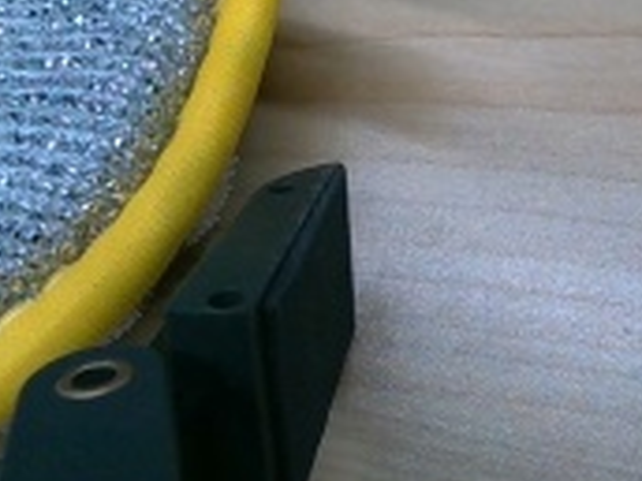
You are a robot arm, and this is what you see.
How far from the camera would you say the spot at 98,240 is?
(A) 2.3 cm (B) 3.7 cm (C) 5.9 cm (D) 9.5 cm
D
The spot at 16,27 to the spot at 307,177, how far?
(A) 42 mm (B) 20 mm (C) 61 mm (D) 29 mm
A
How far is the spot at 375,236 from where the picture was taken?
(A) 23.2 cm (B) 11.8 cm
B
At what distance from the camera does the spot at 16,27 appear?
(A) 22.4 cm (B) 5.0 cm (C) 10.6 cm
C
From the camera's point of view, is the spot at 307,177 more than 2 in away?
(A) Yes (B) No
A
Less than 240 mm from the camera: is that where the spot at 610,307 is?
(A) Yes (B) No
A
